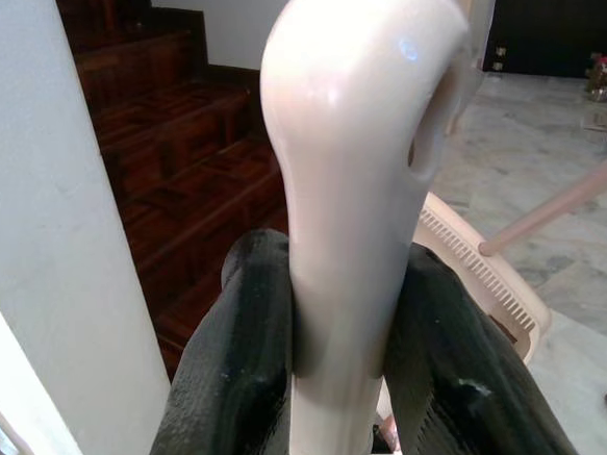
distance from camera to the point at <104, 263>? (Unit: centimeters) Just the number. 46.2
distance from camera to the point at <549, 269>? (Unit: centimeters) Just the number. 127.3
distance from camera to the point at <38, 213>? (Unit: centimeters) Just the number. 38.4
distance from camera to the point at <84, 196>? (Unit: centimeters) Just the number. 42.0
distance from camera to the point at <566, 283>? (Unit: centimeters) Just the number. 121.3
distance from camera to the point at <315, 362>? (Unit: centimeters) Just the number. 7.8
